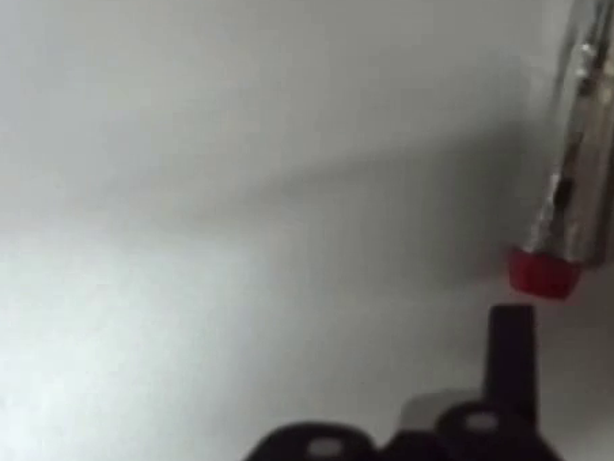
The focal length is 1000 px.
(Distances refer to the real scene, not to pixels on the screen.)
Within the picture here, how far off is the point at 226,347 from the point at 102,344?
2.4cm

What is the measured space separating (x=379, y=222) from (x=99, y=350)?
6.1 centimetres

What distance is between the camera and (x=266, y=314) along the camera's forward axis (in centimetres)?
21.3

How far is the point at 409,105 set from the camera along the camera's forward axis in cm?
20.7

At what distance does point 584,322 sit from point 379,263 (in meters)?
0.05

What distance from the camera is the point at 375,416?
0.22m

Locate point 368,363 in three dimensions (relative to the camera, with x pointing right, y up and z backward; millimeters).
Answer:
(13, -28, -214)

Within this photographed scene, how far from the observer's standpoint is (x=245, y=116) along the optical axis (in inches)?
8.15

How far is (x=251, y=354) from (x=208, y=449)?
22mm

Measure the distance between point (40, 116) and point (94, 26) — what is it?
0.02 m

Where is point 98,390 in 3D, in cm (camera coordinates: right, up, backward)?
(-4.1, -3.3, -21.4)

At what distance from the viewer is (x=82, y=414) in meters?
0.21

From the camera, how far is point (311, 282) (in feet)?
0.69

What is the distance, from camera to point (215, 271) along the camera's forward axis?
0.693 ft

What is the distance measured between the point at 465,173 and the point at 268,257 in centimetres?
4.4

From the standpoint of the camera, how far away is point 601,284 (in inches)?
8.35

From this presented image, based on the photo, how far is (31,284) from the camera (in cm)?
21.1

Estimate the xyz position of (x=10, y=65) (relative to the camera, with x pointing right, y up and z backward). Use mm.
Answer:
(-54, 31, -205)
